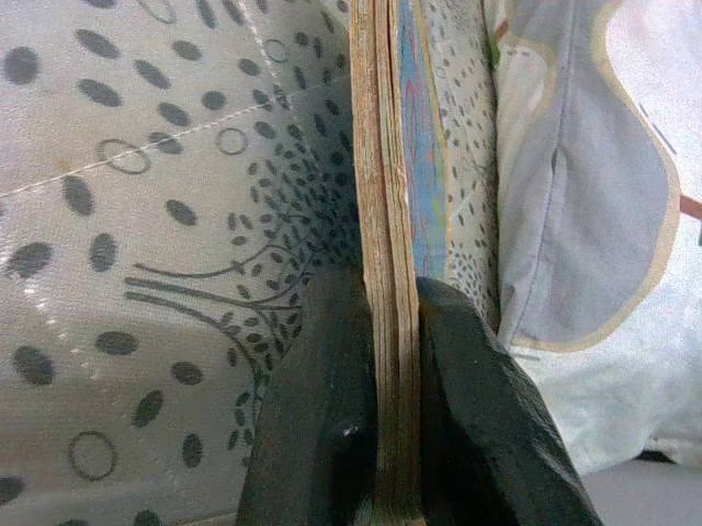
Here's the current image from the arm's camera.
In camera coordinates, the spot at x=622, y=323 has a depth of 0.256 metres.
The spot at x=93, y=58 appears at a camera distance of 0.090 metres.
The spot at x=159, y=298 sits 0.095 metres from the camera.
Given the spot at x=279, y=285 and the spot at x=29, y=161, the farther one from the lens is the spot at x=279, y=285.
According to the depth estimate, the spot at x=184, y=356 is 0.097 metres from the camera.
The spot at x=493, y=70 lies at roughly 0.343 metres from the camera.
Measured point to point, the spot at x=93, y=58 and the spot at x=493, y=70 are 0.317 metres apart.
